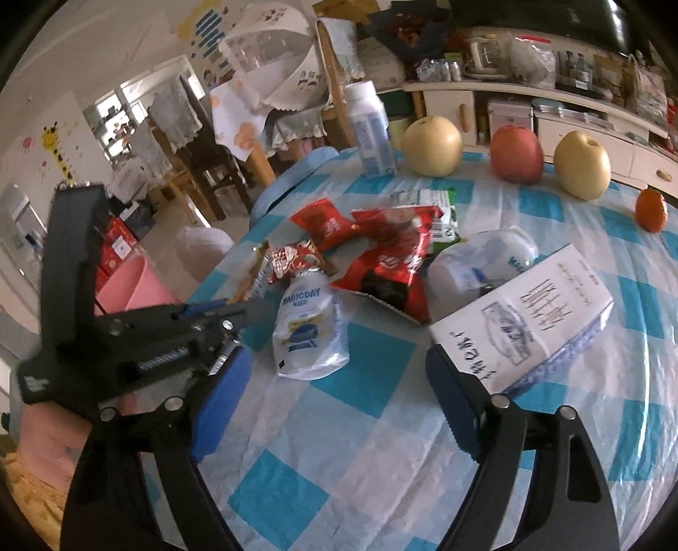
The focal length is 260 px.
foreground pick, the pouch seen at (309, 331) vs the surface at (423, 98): The pouch seen at (309, 331).
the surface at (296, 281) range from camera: 9 in.
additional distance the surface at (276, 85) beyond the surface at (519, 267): 33 in.
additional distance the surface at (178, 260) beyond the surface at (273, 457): 54 in.
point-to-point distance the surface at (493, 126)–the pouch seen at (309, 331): 49 in.
